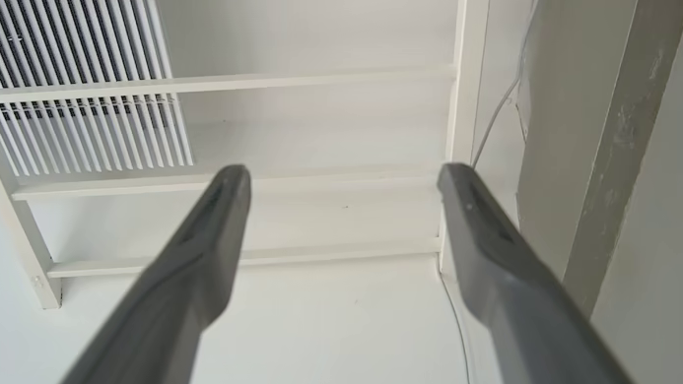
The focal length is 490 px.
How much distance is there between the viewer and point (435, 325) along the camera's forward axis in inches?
40.26

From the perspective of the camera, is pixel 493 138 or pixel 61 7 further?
pixel 493 138

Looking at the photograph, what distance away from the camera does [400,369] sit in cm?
100.8

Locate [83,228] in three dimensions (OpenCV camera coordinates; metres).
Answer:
(-0.550, 0.079, 1.024)

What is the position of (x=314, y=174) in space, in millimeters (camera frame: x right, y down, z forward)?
(-48, -32, 881)

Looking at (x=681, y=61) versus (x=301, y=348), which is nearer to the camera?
(x=681, y=61)

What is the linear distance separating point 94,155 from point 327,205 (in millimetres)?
483

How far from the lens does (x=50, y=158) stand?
0.921 metres

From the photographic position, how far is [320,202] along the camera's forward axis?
1.053 metres

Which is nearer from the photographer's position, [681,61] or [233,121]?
[681,61]

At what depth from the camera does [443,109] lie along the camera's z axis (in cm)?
107.6

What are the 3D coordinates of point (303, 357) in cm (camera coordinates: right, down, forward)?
(-7.7, 33.1, 100.5)

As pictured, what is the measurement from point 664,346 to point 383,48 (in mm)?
711

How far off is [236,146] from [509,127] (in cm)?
61.9

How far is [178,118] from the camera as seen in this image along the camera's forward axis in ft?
2.967

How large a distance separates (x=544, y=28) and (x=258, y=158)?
0.656 m

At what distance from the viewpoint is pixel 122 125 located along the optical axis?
2.964 ft

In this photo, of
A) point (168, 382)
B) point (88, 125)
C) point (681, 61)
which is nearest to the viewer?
point (168, 382)

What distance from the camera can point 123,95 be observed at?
2.635ft

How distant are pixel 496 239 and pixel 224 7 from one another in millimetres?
969

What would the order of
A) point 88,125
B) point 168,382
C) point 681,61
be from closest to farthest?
point 168,382, point 681,61, point 88,125

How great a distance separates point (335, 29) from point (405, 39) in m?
0.151

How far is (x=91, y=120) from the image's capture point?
89.0 centimetres
